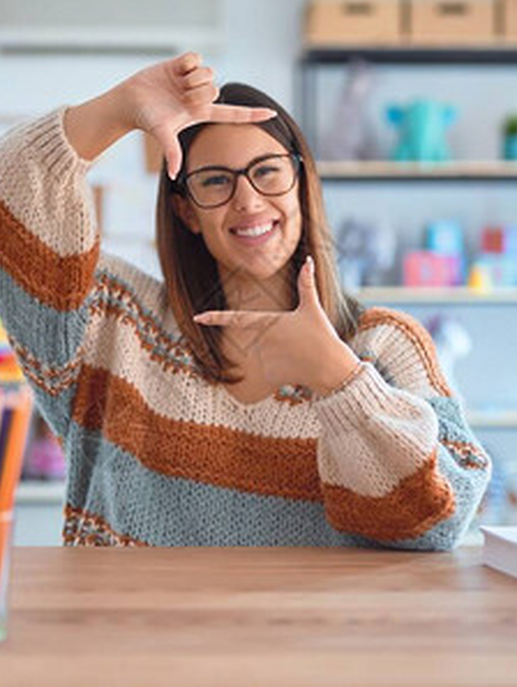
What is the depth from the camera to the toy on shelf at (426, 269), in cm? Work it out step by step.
Edge pixels: (401, 269), (458, 269)
Physical size across the line of sight: about 18.4 cm
Size in pixels = 458 - 401 = 57 px
Focal length: about 1250 px
Distance = focal length * physical size / size in pixels = 1250 * 18.4 / 57 = 403.5 cm
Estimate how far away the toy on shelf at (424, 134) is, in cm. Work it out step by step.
Edge pixels: (385, 115), (456, 115)
Physical size across the line of sight: about 22.6 cm
Size in pixels = 456 - 385 = 71 px
Distance = focal length * physical size / size in pixels = 1250 * 22.6 / 71 = 397.9 cm
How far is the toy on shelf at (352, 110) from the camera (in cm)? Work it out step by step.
Edge pixels: (352, 62), (352, 161)
Physical size across the line of sight: about 31.8 cm
Size in pixels = 161 - 62 = 99 px
Distance = focal length * physical size / size in pixels = 1250 * 31.8 / 99 = 401.5 cm
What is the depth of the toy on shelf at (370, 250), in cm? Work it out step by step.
Edge pixels: (355, 218), (355, 292)
Physical size across the line of sight: about 24.3 cm
Size in pixels = 292 - 218 = 74 px
Distance = focal length * physical size / size in pixels = 1250 * 24.3 / 74 = 410.5 cm
